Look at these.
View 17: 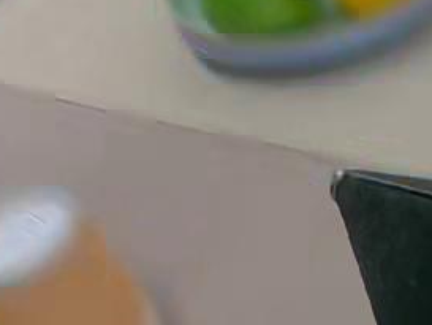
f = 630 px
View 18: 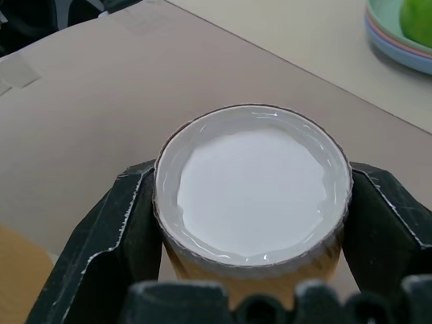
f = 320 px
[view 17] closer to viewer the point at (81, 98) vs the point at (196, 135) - the point at (196, 135)
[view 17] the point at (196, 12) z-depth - 470 mm
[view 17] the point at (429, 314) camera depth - 83 mm
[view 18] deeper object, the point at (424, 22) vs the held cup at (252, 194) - the point at (424, 22)
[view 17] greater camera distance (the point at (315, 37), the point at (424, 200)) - the point at (315, 37)
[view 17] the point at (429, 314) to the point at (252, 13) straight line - 329 mm
